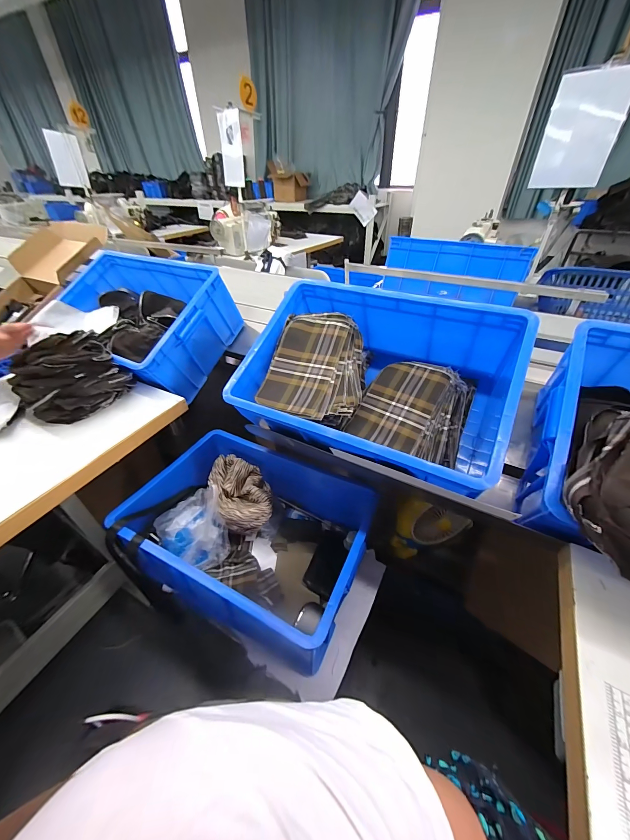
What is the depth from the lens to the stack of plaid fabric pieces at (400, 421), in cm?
70.2
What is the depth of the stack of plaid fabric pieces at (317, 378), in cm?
71.3
